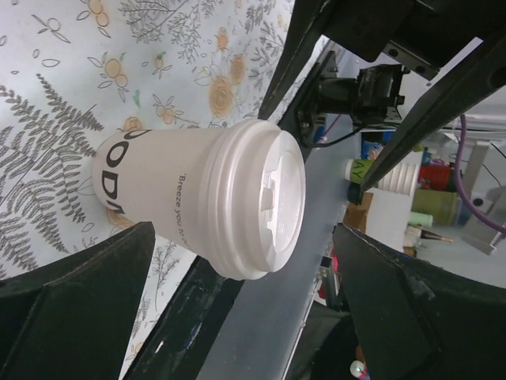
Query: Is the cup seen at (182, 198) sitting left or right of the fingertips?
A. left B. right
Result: A. left
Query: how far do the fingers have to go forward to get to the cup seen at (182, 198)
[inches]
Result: 0.6 in
